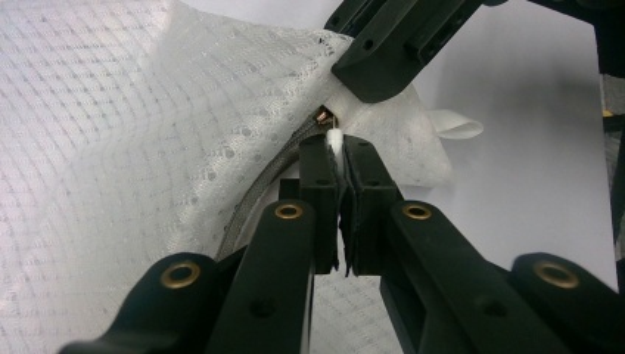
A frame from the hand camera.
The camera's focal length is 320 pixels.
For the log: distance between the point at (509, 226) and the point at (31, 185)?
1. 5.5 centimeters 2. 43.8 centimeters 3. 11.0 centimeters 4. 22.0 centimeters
4. 22.0 centimeters
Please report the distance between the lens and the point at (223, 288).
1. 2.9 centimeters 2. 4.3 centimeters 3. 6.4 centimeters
3. 6.4 centimeters
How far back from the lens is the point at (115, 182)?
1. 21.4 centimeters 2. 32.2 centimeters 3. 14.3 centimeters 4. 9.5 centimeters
3. 14.3 centimeters
